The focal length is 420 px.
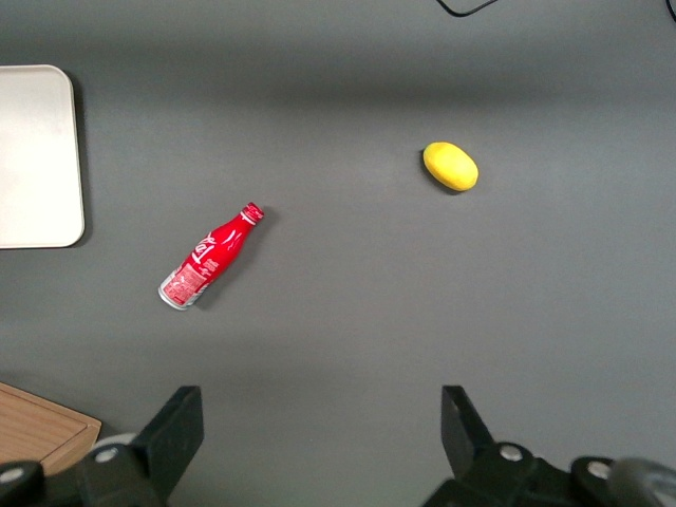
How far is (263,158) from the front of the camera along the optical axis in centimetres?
57.9

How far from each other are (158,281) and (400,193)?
36.4 cm

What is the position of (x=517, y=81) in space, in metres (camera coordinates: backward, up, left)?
(-0.571, 0.229, -0.234)

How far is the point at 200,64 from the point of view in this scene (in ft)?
1.851

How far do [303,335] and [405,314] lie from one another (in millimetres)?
150

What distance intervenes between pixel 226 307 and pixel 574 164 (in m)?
0.528

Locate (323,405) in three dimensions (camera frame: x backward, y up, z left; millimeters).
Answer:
(-625, -231, 31)

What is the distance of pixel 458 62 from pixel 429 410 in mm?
501

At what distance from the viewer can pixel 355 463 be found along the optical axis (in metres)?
0.638

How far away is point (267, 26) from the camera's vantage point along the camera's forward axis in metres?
0.559

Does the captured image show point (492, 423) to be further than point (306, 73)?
Yes

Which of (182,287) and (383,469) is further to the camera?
(383,469)

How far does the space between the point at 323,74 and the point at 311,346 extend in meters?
0.383

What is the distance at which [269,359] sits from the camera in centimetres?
61.5

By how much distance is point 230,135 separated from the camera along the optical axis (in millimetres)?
575

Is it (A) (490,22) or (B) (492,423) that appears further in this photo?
(B) (492,423)

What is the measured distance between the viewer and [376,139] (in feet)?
1.898

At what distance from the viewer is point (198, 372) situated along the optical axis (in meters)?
0.618

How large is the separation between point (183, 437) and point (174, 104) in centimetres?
54.3

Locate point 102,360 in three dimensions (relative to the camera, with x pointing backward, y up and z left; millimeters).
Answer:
(-611, -160, 350)

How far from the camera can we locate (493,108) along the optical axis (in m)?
0.575
